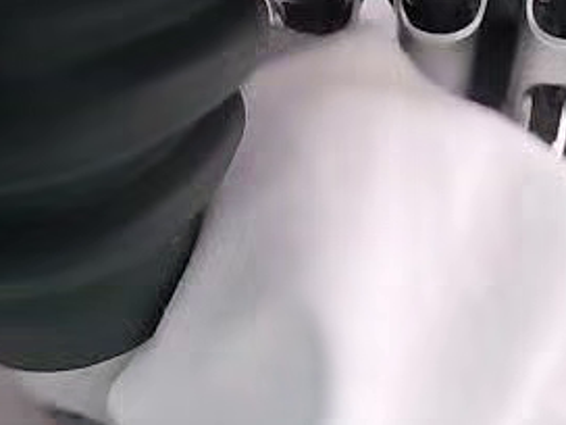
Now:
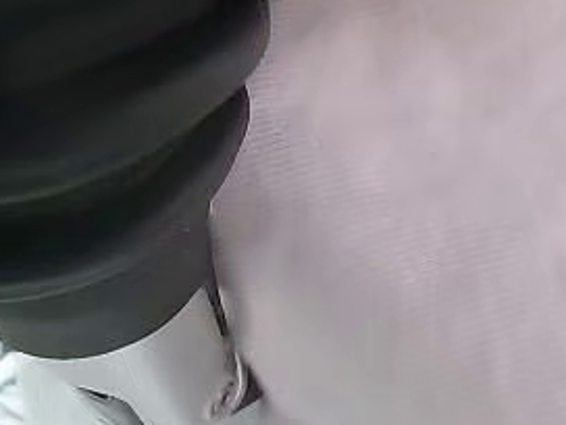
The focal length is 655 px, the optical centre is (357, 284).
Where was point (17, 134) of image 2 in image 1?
on the gripper
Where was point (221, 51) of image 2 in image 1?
on the gripper
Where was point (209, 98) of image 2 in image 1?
on the gripper
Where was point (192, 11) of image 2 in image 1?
on the gripper
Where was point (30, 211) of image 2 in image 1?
on the gripper
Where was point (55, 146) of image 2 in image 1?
on the gripper
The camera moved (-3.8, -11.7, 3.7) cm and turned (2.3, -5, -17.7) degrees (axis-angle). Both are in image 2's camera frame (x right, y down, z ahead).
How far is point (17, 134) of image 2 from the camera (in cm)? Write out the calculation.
Same point in image 1: it moves with the camera, so can't triangulate
Depth ≈ 5.9 cm
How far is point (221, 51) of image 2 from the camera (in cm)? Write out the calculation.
Same point in image 1: it moves with the camera, so can't triangulate
Depth ≈ 6.9 cm
